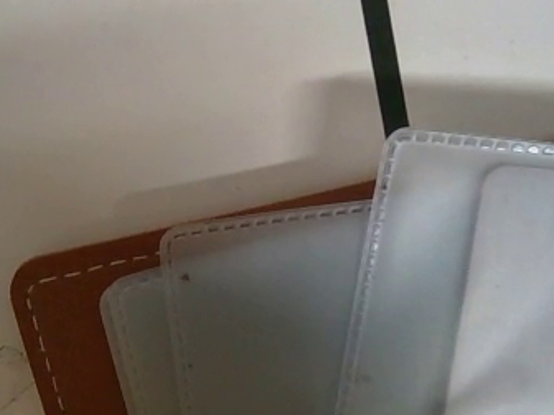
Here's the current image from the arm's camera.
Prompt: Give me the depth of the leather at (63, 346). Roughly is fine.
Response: Roughly 89 mm.

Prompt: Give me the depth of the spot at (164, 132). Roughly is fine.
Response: Roughly 90 mm.

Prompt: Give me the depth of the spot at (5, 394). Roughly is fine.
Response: Roughly 88 mm.

